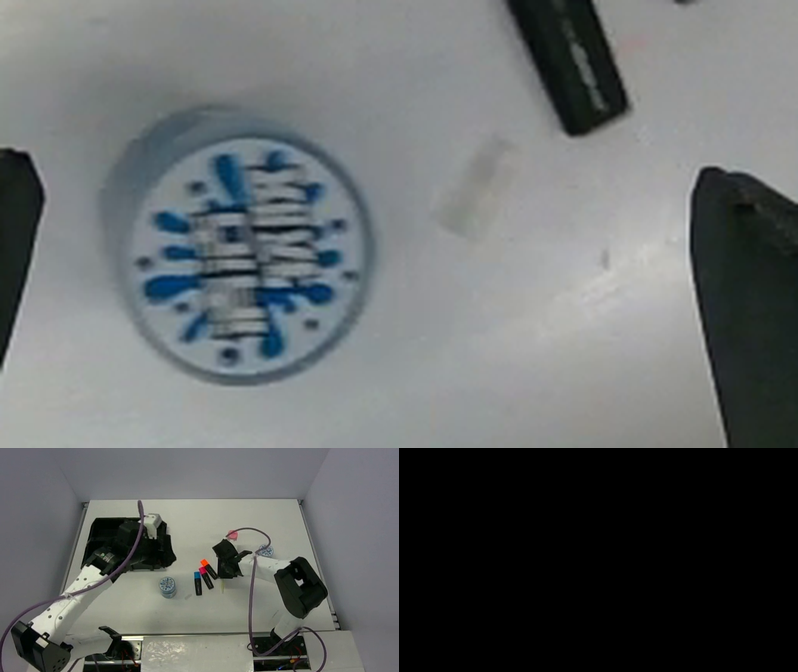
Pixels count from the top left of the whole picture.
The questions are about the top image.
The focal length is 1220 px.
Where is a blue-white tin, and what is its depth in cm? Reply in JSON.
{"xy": [236, 242], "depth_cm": 29.5}
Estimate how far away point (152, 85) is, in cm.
35.7
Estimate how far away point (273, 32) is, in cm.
36.7
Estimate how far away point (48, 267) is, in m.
0.348
